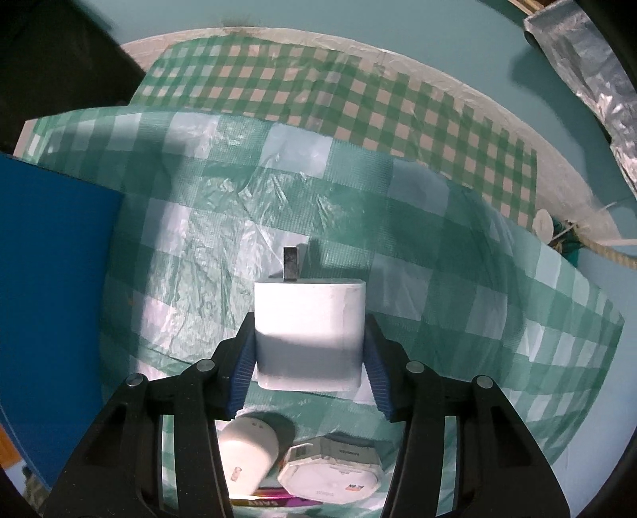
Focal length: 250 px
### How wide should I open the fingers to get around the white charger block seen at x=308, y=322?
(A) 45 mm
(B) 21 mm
A

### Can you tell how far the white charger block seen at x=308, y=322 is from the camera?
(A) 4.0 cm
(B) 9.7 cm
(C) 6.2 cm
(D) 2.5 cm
B

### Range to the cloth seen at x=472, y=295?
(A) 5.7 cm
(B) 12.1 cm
B

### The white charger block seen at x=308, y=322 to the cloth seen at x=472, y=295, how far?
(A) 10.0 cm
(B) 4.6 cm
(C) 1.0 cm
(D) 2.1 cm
A

